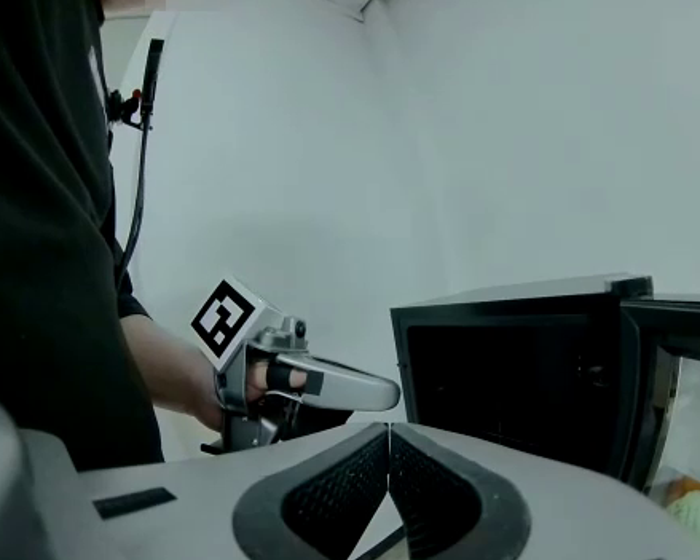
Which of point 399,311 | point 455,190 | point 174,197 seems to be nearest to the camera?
point 399,311

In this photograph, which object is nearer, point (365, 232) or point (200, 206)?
point (200, 206)

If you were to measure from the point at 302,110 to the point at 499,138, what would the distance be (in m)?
0.721

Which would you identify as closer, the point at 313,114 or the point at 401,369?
the point at 401,369

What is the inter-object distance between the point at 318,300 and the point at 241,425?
57.4cm

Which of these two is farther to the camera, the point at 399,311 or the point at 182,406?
the point at 399,311

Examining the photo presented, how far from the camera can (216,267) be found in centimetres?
65.6

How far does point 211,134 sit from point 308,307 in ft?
2.138

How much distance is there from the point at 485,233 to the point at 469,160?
0.917 feet

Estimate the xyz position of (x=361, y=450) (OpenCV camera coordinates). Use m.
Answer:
(0.003, 0.063, 0.077)

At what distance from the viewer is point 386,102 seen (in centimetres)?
104.7

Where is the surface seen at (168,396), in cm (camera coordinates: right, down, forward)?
(-18.8, 11.0, 20.2)

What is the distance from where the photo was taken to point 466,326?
0.300m

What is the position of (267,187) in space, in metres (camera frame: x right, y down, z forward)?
(-0.266, -0.295, 0.752)

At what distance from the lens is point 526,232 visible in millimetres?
618

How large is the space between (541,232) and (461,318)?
1.740ft

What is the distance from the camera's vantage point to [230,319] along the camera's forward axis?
0.189 meters

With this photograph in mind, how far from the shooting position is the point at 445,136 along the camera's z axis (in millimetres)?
842

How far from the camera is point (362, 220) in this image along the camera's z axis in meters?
0.871

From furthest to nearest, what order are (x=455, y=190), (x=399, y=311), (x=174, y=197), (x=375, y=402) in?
(x=455, y=190) > (x=174, y=197) > (x=399, y=311) > (x=375, y=402)

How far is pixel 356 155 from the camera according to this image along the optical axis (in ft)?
2.991

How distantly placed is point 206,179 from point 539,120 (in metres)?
1.012

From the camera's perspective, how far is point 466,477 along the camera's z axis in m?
0.051
